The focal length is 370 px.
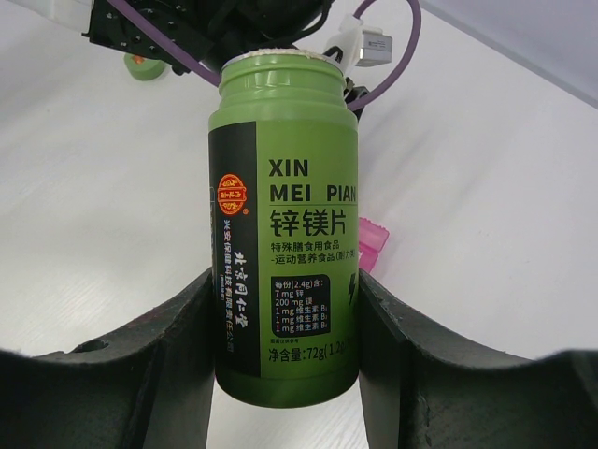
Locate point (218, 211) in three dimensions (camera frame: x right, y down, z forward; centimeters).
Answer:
(-2.4, -0.5, 11.0)

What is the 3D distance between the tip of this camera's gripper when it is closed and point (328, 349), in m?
0.046

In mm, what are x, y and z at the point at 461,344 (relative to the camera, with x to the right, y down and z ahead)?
(34, 25, 76)

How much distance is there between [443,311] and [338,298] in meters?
0.321

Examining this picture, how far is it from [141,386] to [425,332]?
6.1 centimetres

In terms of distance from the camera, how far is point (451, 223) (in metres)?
0.423

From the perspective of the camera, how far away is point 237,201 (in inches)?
4.08

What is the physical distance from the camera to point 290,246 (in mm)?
102

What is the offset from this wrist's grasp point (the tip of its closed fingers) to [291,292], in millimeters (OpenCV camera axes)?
(2, -2, -47)

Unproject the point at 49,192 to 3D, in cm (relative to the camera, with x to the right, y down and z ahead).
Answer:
(-30.0, -4.2, 43.5)

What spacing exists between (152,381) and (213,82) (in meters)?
0.242

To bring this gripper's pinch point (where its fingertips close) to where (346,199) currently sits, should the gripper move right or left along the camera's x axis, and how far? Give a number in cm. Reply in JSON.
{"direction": "right", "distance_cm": 1.8}

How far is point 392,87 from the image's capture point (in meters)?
0.493

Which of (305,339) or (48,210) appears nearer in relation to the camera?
(305,339)

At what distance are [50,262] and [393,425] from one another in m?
0.438

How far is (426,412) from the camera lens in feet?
0.207

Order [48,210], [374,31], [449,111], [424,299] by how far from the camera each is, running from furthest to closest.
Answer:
[449,111]
[48,210]
[424,299]
[374,31]

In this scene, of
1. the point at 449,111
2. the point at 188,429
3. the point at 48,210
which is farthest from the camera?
the point at 449,111

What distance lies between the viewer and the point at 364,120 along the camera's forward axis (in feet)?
1.554

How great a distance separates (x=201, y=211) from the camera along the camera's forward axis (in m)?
0.427

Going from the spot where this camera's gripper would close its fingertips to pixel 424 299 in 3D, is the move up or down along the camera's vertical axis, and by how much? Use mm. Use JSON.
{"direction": "down", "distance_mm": 57}

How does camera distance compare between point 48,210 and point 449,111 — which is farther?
point 449,111

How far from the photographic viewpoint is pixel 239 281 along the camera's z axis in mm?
105

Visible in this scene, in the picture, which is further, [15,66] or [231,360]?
[15,66]

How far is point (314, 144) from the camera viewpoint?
10.1cm

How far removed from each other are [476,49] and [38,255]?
2.058 ft

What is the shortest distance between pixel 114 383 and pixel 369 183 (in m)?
0.409
